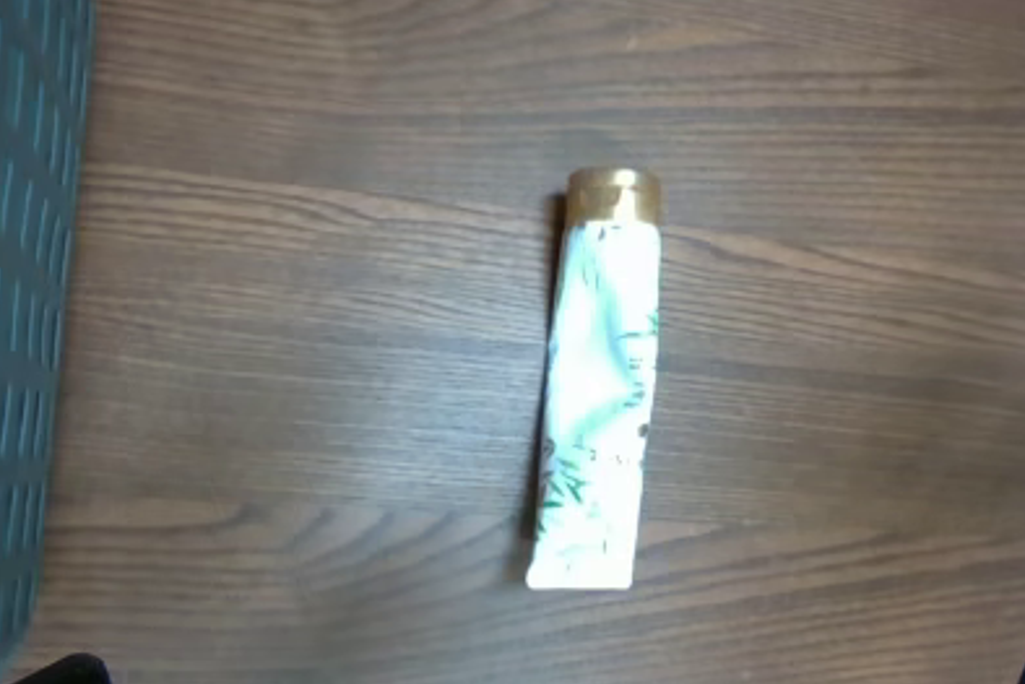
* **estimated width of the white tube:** 5.8 centimetres.
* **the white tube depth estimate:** 41.9 centimetres.
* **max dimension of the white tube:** 20.8 centimetres.
